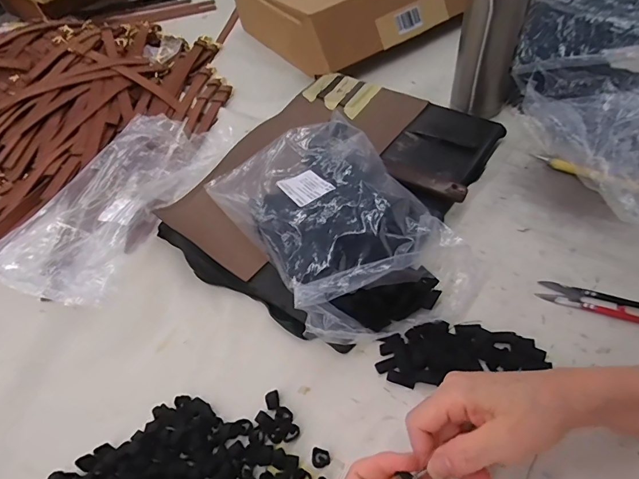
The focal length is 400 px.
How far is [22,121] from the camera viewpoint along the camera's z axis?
60.9cm

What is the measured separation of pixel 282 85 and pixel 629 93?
473mm

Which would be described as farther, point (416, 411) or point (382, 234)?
point (382, 234)

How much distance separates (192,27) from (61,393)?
30.33 inches

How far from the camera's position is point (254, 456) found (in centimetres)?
32.0

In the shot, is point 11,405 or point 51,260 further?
point 51,260

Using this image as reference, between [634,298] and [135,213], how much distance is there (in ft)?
1.744

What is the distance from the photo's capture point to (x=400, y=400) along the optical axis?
33.7 cm

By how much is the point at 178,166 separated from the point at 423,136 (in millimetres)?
322

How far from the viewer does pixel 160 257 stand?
46.0 centimetres

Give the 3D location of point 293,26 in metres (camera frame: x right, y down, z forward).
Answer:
(-0.040, -0.328, 0.630)

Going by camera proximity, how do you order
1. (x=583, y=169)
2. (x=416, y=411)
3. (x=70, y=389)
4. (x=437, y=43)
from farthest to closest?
(x=437, y=43), (x=583, y=169), (x=70, y=389), (x=416, y=411)

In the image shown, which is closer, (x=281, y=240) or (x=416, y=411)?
(x=416, y=411)

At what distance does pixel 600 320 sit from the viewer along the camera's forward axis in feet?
1.164

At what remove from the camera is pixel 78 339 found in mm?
412

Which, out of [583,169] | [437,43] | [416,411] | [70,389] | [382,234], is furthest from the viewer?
[437,43]

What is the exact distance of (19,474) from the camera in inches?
13.34

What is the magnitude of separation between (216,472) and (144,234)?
28.1 centimetres

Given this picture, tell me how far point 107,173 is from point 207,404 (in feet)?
1.102

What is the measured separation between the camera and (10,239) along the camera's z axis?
46.4 cm

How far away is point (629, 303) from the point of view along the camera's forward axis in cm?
35.9

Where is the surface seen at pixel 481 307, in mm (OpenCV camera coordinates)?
(154, 65, 378)

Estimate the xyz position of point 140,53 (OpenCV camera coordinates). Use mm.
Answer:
(-307, -319, 705)
